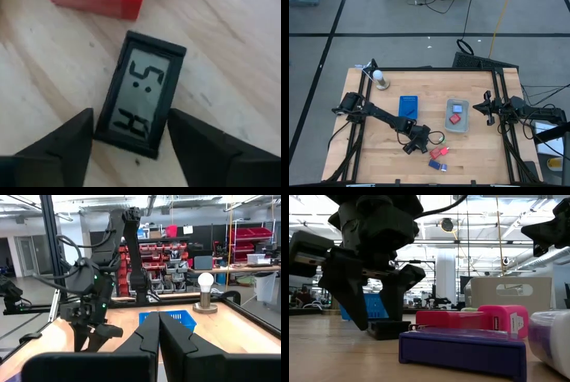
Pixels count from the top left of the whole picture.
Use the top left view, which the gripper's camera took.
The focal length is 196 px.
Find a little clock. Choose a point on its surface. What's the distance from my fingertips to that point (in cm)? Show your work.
Where the fingertips would meet: at (130, 114), depth: about 11.0 cm
Little clock: at (139, 93), depth: about 10.4 cm
Forward = object depth - fingertip depth = 10.4 - 11.0 = -0.6 cm
Right of the fingertips: about 0.4 cm
Down from the fingertips: about -1.2 cm
Straight-line distance = sqrt(forward^2 + right^2 + down^2) = sqrt((-0.6)^2 + 0.4^2 + (-1.2)^2) = 1.4 cm
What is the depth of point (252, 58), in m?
0.125
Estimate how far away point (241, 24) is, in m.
0.128
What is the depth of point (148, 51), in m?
0.105
